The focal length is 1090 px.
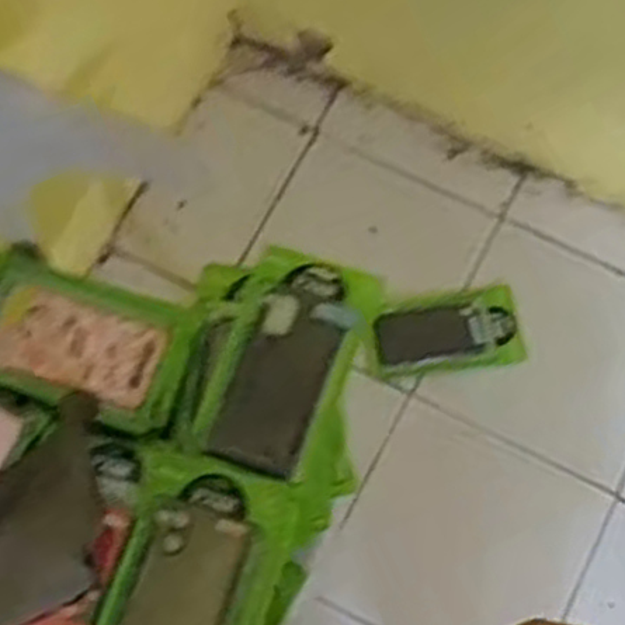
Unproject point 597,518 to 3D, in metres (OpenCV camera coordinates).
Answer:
(0.365, 0.265, 1.395)

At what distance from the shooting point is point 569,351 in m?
1.459

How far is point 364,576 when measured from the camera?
133.6 centimetres

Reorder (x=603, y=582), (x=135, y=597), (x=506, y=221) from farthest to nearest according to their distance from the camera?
(x=506, y=221) > (x=603, y=582) > (x=135, y=597)

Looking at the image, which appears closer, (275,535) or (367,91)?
(275,535)

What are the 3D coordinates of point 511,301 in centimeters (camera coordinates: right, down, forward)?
(26.7, -1.4, 147.4)

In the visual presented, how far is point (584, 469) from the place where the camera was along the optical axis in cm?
141.2

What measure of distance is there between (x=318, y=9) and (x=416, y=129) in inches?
8.50

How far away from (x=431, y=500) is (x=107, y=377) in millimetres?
609

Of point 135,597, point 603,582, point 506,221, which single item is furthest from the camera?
point 506,221

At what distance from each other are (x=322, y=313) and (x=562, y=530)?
0.622 meters

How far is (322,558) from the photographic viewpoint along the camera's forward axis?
133.7cm

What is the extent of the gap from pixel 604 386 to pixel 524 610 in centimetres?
31.3

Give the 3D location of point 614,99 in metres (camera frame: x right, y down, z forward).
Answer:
(0.380, -0.268, 1.408)

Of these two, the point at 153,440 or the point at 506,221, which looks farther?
the point at 506,221

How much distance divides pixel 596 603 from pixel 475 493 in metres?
0.201

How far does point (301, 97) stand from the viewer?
159.7cm

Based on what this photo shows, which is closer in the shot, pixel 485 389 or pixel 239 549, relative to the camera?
pixel 239 549

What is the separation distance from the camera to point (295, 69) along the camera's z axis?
63.18 inches

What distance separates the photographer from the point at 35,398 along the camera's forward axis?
2.976ft

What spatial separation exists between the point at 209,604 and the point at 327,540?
521mm

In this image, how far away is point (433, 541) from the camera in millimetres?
1370

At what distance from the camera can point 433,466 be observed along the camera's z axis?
1.403 metres
